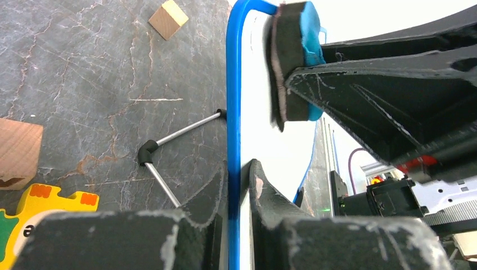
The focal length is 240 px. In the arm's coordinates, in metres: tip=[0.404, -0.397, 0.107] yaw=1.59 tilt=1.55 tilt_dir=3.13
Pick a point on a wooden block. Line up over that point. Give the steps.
Wooden block: pixel (20, 134)
Going straight down, the gripper lands at: (239, 166)
Gap right in the image ≈ -0.101 m
Gap up in the image ≈ 0.003 m
Image right, in the arm's axes = (cos(yaw), sin(yaw)) = (cos(1.59), sin(1.59)) = (-0.019, 1.000)
Image up, in the arm's axes = (-sin(yaw), cos(yaw)) = (-1.000, -0.019)
Move = gap right · image right + gap up · image up = -0.101 · (-0.019, 1.000) + 0.003 · (-1.000, -0.019) = (-0.001, -0.101) m
Goal = tip + move = (0.404, -0.397) + (-0.001, -0.101) = (0.403, -0.498) m
Length of the move = √((-0.001)² + (-0.101)²) = 0.101 m
Lined up to begin with (within 0.02 m)? 0.101 ≥ 0.02, so no
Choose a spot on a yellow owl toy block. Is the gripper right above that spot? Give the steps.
Yellow owl toy block: pixel (42, 202)
Going straight down, the gripper lands at: (239, 166)
Gap right in the image ≈ -0.077 m
Gap up in the image ≈ -0.024 m
Image right, in the arm's axes = (cos(yaw), sin(yaw)) = (cos(1.59), sin(1.59)) = (-0.019, 1.000)
Image up, in the arm's axes = (-sin(yaw), cos(yaw)) = (-1.000, -0.019)
Move = gap right · image right + gap up · image up = -0.077 · (-0.019, 1.000) + (-0.024) · (-1.000, -0.019) = (0.025, -0.077) m
Goal = tip + move = (0.404, -0.397) + (0.025, -0.077) = (0.429, -0.474) m
Length of the move = √(0.025² + (-0.077)²) = 0.081 m
Lined up (within 0.02 m)? 0.081 ≥ 0.02, so no
